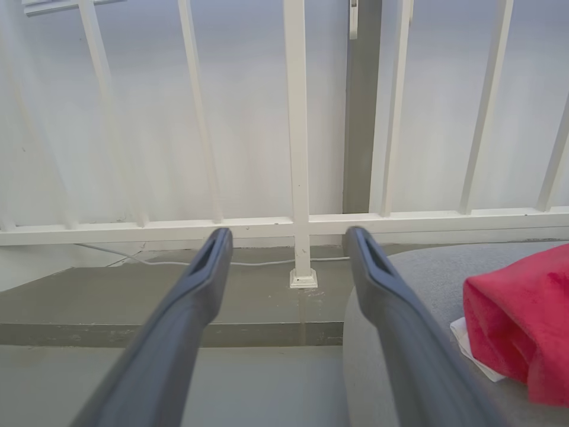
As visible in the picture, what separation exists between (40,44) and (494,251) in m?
1.14

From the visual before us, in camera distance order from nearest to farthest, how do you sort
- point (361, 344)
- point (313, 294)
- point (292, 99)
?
point (361, 344) < point (292, 99) < point (313, 294)

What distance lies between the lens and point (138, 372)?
5.9cm

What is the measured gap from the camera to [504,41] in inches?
21.48

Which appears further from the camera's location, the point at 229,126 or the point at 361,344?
the point at 229,126

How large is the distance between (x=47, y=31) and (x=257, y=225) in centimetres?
77.8

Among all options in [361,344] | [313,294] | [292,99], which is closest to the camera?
[361,344]

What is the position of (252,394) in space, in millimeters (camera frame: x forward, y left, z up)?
(577, 64, -364)

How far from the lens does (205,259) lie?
0.09 m

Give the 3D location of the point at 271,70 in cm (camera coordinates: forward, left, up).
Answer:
(79.5, 3.7, 39.6)

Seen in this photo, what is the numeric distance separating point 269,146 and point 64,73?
2.021 feet

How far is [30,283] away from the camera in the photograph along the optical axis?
83.3 centimetres

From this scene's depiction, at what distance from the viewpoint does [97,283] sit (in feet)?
2.70

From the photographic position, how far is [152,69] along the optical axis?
0.80m

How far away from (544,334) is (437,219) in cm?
56.6

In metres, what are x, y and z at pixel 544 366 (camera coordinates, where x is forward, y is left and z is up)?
(0.162, -0.149, -0.088)

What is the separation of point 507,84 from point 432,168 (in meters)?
0.29

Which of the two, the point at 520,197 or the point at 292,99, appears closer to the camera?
the point at 292,99

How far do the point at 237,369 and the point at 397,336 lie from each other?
655mm

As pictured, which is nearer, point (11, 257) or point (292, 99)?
point (292, 99)

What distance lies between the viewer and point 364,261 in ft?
0.30

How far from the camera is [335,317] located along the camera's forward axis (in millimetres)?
660

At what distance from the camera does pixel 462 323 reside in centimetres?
27.0
